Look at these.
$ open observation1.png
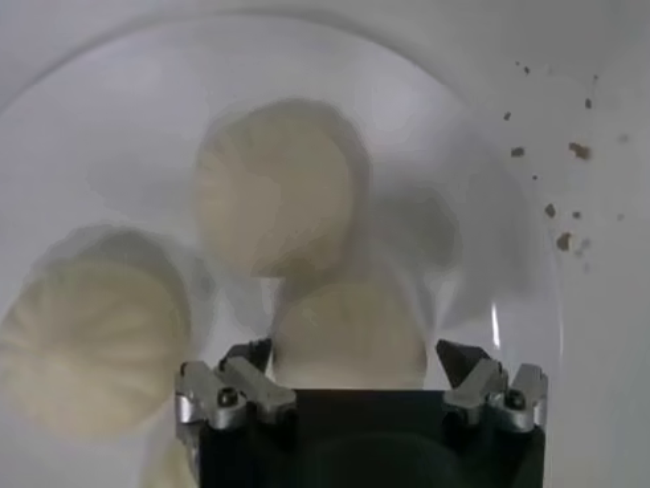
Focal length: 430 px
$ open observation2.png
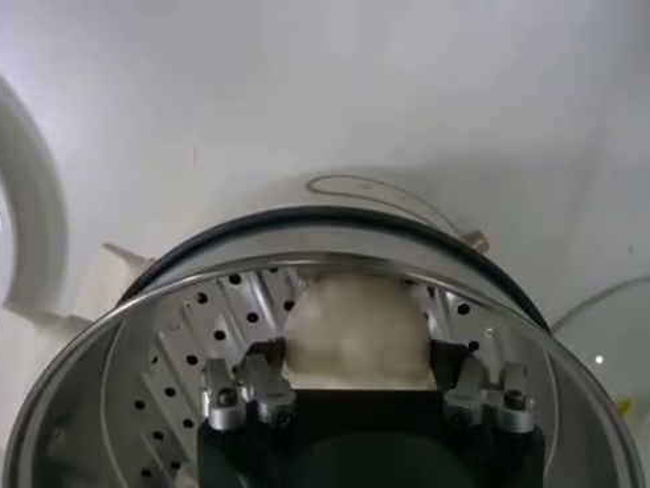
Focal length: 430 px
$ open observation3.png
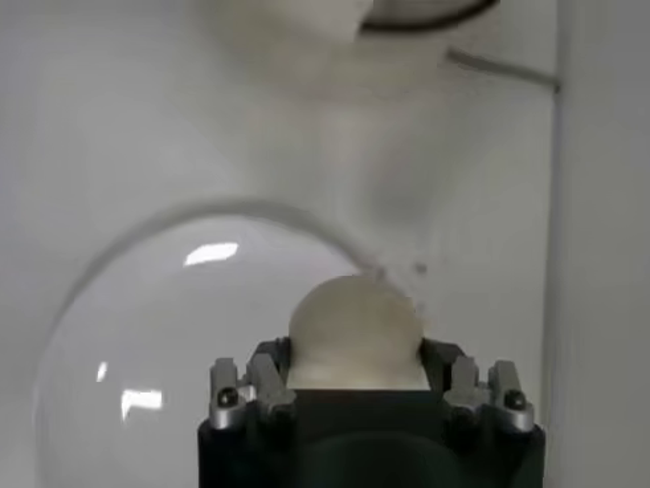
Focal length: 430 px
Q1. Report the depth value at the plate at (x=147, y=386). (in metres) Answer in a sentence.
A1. I'd say 0.376 meters.

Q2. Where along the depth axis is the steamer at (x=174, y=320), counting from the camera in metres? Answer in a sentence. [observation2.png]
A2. I'd say 0.251 meters.

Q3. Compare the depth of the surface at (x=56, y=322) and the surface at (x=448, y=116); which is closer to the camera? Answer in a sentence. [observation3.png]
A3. The surface at (x=56, y=322) is nearer the lens.

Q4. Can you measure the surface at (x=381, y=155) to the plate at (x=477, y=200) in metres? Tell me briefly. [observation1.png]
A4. Close to 0.060 meters.

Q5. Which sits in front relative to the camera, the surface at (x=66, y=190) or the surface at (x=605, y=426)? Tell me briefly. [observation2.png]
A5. the surface at (x=605, y=426)

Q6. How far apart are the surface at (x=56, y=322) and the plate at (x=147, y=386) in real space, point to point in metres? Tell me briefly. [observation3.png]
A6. Roughly 0.092 meters in a straight line.

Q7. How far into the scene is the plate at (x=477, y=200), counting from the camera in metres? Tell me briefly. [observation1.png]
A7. 0.242 meters.

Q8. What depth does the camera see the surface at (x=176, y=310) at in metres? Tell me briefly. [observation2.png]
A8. Looks like 0.249 meters.

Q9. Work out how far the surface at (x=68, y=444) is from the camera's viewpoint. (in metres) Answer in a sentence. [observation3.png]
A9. I'd estimate 0.359 meters.

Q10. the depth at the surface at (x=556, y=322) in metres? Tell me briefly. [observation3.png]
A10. Close to 0.451 meters.

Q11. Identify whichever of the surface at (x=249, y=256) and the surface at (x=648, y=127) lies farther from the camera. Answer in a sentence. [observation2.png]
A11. The surface at (x=648, y=127) is the more distant one.

